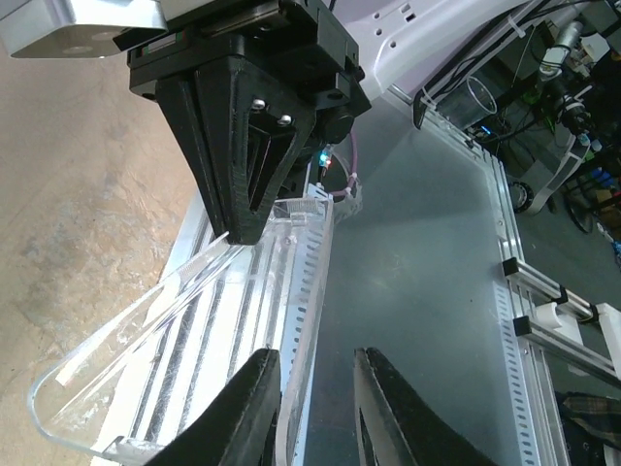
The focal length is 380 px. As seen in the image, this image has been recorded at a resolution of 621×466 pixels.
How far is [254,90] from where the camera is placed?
0.161 meters

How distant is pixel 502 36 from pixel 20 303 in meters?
0.751

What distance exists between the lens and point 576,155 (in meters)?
1.543

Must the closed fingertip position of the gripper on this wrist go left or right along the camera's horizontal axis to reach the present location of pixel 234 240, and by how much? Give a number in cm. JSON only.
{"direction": "left", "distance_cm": 3.7}

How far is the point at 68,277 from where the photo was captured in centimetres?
28.9

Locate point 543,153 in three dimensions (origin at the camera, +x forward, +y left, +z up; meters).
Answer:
(1.833, -1.133, 0.392)

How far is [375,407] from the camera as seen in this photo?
0.075 m

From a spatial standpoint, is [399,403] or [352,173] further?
[352,173]

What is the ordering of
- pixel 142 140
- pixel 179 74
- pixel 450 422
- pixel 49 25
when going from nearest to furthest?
pixel 49 25 < pixel 179 74 < pixel 142 140 < pixel 450 422

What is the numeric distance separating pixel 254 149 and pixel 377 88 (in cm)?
21.3

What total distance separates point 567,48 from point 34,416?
1.885 m

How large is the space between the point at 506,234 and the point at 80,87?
29.65 inches

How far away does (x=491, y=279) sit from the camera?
654mm

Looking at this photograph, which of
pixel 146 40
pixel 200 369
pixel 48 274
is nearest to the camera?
pixel 146 40

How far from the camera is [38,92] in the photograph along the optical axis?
33.6 centimetres

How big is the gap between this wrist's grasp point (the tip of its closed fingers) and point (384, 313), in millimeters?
392

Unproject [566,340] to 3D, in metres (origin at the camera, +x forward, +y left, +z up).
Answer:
(0.657, -0.446, -0.186)

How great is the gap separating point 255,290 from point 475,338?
361 millimetres

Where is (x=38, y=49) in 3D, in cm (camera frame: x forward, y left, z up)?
(12.5, 9.1, 6.2)

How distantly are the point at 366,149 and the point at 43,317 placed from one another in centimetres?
47.7

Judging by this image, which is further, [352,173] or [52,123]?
[352,173]

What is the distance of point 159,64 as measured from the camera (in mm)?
169

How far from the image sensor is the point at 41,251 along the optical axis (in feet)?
0.938

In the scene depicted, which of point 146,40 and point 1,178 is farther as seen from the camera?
point 1,178

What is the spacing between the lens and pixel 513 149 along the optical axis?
10.799 feet

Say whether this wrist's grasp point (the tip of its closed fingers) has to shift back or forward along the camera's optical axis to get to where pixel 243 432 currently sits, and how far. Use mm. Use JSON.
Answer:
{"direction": "back", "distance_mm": 32}

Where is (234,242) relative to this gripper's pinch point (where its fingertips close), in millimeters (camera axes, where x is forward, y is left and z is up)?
(82, 38, 30)
